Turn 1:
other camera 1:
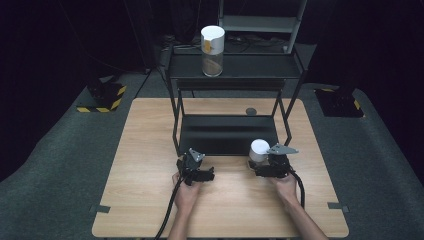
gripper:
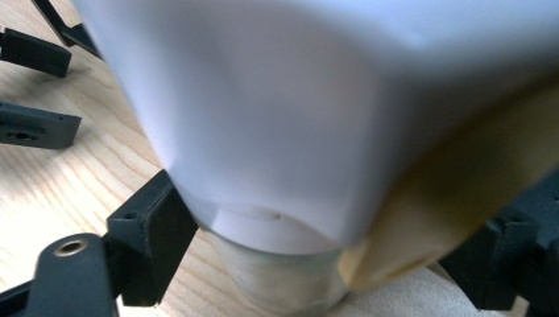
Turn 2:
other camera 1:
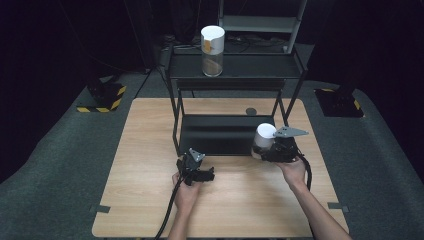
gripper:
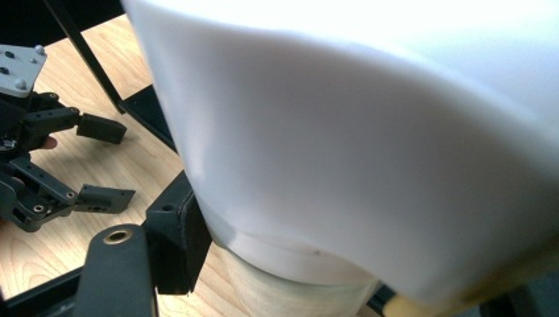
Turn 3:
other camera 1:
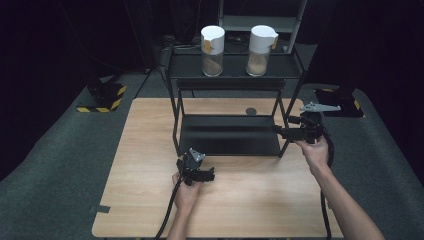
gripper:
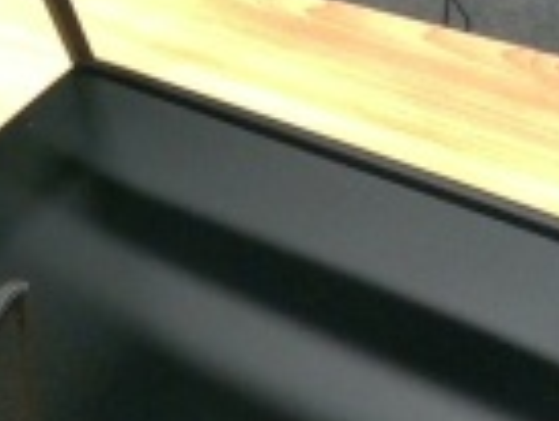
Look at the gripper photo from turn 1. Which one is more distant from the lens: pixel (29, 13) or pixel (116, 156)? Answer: pixel (29, 13)
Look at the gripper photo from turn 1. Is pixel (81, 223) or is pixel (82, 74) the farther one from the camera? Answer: pixel (82, 74)
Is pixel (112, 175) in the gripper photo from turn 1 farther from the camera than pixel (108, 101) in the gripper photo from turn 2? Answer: nope
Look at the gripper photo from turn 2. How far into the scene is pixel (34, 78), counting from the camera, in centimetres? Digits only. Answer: 17.4
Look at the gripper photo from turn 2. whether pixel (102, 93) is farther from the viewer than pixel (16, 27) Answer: nope
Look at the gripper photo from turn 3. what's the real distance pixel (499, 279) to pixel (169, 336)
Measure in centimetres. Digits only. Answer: 12.3
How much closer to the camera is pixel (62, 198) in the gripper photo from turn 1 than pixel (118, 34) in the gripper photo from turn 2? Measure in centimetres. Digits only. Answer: 28.4
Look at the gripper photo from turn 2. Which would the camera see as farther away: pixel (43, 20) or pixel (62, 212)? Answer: pixel (43, 20)
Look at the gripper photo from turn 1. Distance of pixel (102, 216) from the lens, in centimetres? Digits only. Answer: 13.8
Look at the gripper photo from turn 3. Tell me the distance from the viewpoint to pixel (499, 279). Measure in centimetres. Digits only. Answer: 31.9
